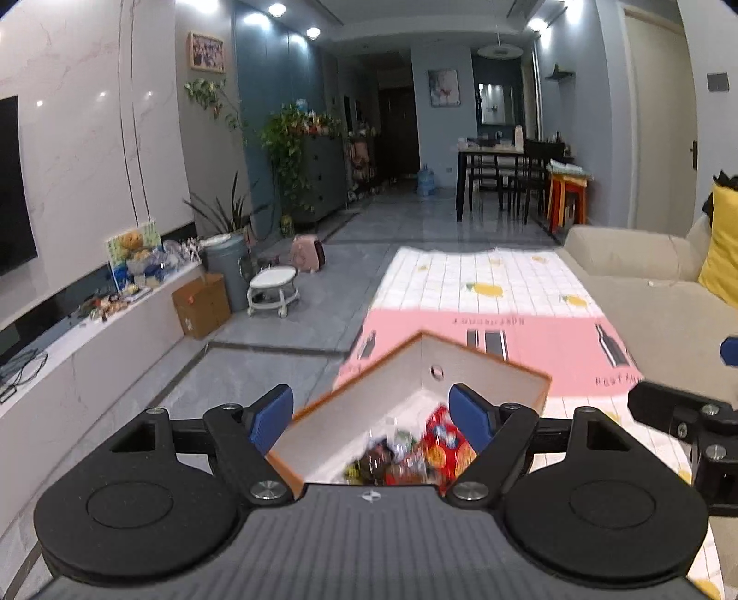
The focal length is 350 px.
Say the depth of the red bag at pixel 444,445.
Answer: Roughly 0.376 meters
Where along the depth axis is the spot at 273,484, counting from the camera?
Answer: Roughly 0.062 meters
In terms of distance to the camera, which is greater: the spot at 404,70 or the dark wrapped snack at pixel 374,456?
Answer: The spot at 404,70
